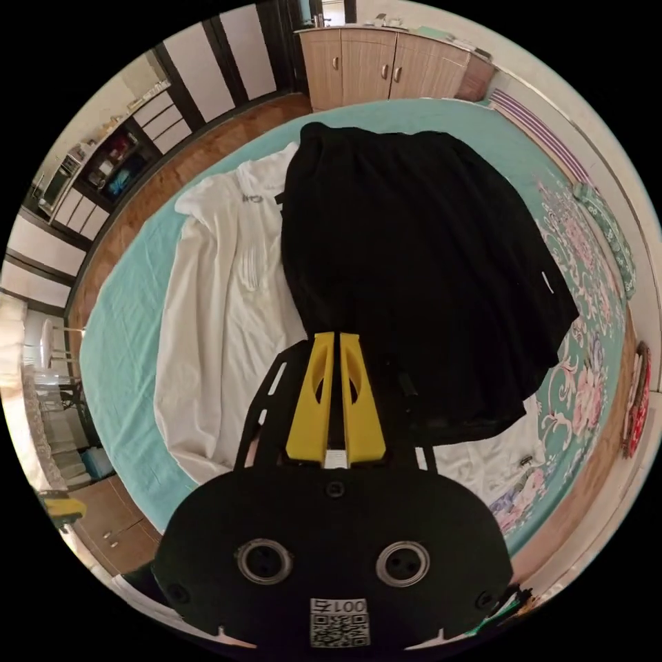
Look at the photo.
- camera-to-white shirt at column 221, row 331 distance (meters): 0.254
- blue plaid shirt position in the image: can't see any blue plaid shirt
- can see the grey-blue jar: no
